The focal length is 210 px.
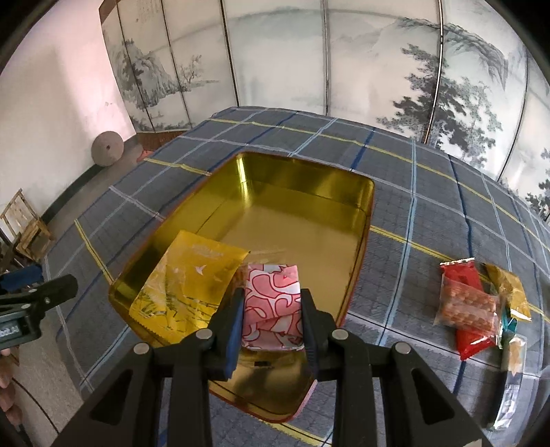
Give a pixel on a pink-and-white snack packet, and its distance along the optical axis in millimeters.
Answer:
[271,303], 105 millimeters

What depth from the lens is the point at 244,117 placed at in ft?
1.639

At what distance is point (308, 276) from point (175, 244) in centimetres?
12.6

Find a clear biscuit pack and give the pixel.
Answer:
(467, 305)

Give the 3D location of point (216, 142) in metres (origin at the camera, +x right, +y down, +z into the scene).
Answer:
(-0.116, -0.203, 0.408)

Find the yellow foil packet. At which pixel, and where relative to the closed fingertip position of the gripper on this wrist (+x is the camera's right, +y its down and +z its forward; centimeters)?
(182, 292), offset (-6.7, 0.4, 1.3)

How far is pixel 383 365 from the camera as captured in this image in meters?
0.062

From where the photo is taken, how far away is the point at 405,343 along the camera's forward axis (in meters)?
0.065

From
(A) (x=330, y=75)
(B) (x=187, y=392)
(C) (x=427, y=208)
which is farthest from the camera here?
(A) (x=330, y=75)

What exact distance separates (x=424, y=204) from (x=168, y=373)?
1.103 ft

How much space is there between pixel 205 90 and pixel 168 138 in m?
0.707

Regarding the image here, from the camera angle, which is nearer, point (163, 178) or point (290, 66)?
point (163, 178)

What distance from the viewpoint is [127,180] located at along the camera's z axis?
35.9 cm

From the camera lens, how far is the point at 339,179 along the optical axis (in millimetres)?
228

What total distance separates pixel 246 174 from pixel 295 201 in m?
0.078

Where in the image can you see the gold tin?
(364,220)

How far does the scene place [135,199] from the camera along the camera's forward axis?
12.06 inches

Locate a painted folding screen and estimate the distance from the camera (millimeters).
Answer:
[343, 69], 663 millimeters

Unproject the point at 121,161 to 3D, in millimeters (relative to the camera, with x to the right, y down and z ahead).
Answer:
(-1869, -954, 2038)

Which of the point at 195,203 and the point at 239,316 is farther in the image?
the point at 195,203

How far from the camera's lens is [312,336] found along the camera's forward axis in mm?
79

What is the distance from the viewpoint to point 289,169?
0.253 metres
